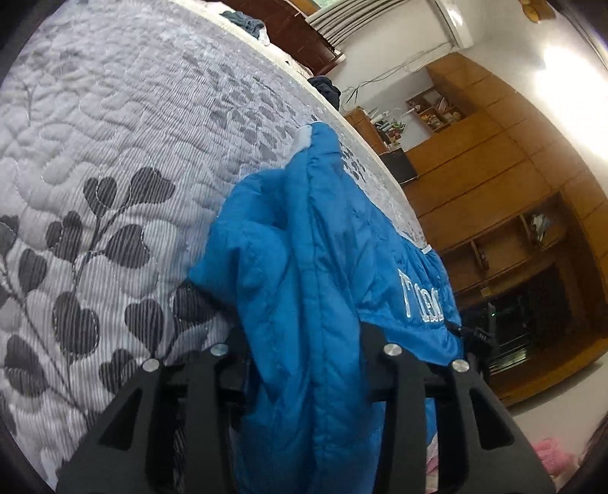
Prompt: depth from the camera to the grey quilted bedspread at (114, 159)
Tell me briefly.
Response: The grey quilted bedspread at (114, 159) sits about 8.4 cm away.

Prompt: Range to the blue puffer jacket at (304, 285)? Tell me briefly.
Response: Maybe 8.5 cm.

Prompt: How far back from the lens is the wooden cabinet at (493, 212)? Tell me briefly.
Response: I'd say 138.3 cm.

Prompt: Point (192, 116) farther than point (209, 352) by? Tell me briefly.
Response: 7.2 cm.

